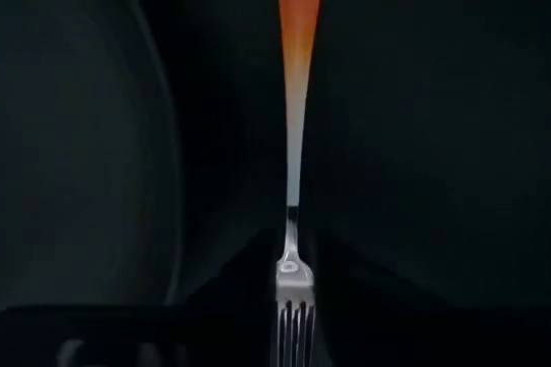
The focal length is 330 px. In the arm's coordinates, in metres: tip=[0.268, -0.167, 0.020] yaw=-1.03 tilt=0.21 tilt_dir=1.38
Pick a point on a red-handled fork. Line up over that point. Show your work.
Red-handled fork: at (296, 153)
Going straight down, the gripper lands at: (305, 219)
Gap right in the image ~ -0.005 m
Gap up in the image ~ 0.027 m
Image right, in the arm's axes = (cos(yaw), sin(yaw)) = (cos(-1.03), sin(-1.03)) = (0.515, -0.857)
Image up, in the arm's axes = (-sin(yaw), cos(yaw)) = (0.857, 0.515)
Move = gap right * image right + gap up * image up = -0.005 * (0.515, -0.857) + 0.027 * (0.857, 0.515) = (0.021, 0.018) m
New position = tip + move = (0.268, -0.167) + (0.021, 0.018) = (0.289, -0.149) m
Length of the move = sqrt(0.021**2 + 0.018**2) = 0.028 m
Lined up before the move (within 0.02 m)? 0.028 >= 0.02, so no
